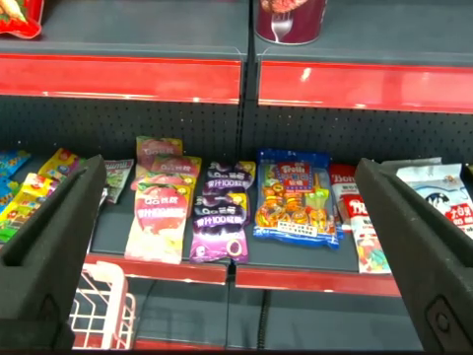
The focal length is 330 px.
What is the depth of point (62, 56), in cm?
36.1
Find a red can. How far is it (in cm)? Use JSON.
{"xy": [289, 18], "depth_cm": 32.9}
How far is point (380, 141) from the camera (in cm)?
74.6
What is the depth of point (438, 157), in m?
0.763
